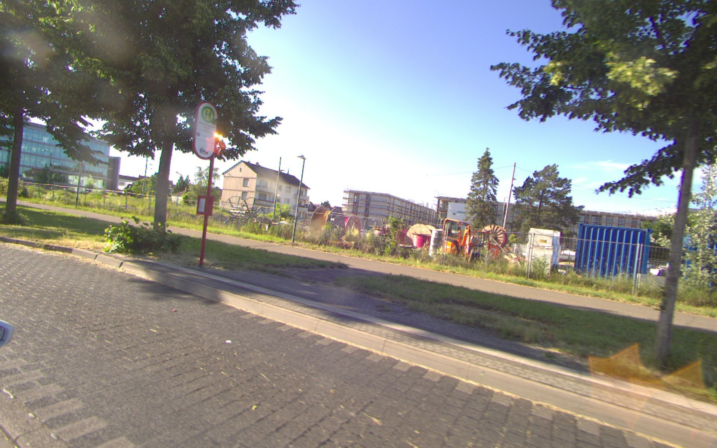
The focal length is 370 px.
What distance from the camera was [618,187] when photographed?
5630mm

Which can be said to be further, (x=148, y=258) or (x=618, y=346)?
(x=148, y=258)

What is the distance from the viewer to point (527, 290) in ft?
41.5

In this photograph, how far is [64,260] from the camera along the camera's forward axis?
7.95 m

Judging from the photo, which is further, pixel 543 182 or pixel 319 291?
pixel 543 182

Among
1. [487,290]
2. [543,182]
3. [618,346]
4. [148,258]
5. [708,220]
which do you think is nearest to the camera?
[618,346]

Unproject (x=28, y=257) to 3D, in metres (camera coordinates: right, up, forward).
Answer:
(-7.05, -0.49, 7.84)

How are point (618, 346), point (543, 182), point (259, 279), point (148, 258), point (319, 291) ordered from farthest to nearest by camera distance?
point (543, 182) → point (148, 258) → point (259, 279) → point (319, 291) → point (618, 346)

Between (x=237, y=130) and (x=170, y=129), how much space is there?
207 cm

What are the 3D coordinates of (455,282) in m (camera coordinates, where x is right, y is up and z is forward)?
(3.34, -1.61, 12.87)

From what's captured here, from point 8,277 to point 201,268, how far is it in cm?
311

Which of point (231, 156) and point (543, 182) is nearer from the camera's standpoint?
point (231, 156)

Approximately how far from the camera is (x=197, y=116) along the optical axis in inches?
305

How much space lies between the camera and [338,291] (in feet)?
25.3

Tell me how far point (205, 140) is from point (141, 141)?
3730 mm

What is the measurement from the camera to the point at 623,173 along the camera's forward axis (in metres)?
5.75

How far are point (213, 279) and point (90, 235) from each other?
9975 mm

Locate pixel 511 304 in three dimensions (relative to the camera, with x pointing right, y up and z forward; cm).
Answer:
(354, -157, 860)

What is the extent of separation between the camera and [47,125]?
13.2 meters

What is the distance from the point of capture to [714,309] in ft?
38.9

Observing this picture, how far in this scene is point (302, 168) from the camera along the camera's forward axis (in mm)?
19718

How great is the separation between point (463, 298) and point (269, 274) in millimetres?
4609

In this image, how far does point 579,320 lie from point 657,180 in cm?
343
